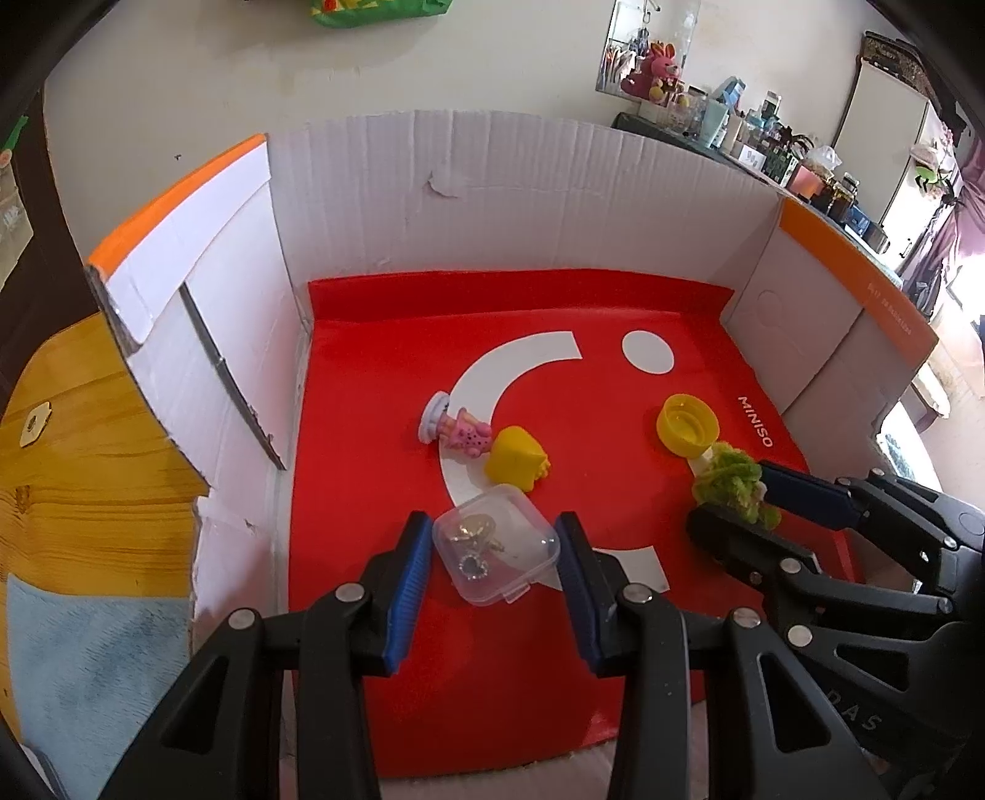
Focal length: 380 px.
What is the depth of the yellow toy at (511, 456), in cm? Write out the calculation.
Physical size ≈ 2.3 cm
Edges: (491, 449), (548, 470)
Apparent size = √((548 - 491)² + (470 - 449)²) = 61 px
Depth = focal length × physical size / apparent size = 380 × 2.3 / 61 = 14.3 cm
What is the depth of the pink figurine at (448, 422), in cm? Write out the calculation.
Physical size ≈ 2.6 cm
Edges: (422, 414), (491, 435)
Apparent size = √((491 - 422)² + (435 - 414)²) = 72 px
Depth = focal length × physical size / apparent size = 380 × 2.6 / 72 = 13.7 cm
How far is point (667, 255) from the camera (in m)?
0.183
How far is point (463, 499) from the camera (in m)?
0.137
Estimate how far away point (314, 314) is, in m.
0.172
